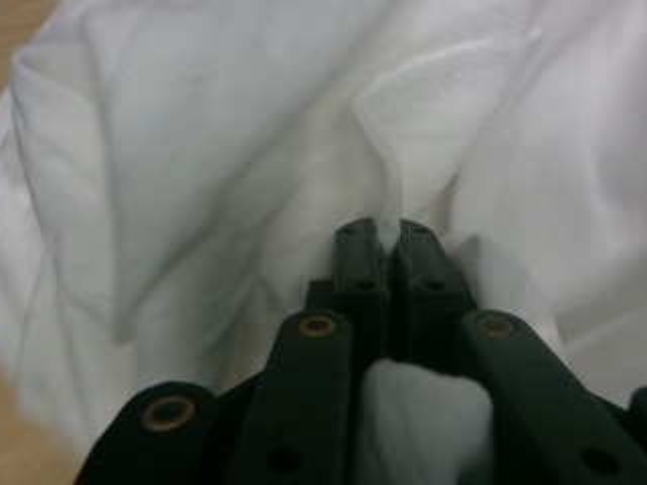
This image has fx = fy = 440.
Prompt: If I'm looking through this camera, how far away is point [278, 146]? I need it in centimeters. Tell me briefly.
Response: That's 16.4 cm.

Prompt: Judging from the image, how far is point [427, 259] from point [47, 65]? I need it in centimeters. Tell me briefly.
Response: Around 17.0 cm.

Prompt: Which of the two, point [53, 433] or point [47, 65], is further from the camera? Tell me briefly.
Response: It's point [47, 65].

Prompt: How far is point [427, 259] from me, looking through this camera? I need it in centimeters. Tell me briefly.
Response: 9.2 cm from the camera.

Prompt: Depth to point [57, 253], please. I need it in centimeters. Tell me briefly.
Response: Approximately 14.9 cm.

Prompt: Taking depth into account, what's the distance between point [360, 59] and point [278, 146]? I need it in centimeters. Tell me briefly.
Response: Just about 4.6 cm.

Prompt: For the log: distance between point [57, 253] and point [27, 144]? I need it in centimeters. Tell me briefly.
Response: Somewhere around 4.6 cm.

